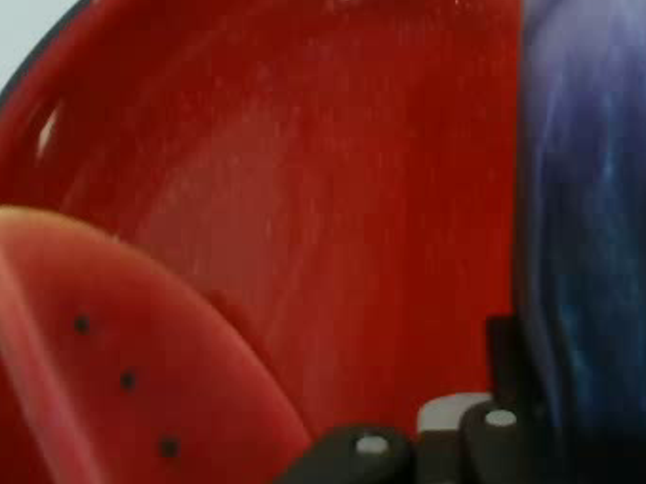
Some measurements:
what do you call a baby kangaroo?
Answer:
a joey
Is the camera closer to the round red plate at pixel (359, 107) than to the red watermelon wedge at pixel (111, 393)?
Answer:
No.
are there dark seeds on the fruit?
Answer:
yes, a few
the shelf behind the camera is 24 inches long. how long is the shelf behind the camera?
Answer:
the shelf is 24 inches long.
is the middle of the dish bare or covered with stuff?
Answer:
bare
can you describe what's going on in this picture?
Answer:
it's a close-up looking down at a shiny red dish with a slice of watermelon in the lower left. a glossy purple-blue object fills the right side, and dark gripper parts show along the bottom. the top left corner shows a bit of a pale surface.
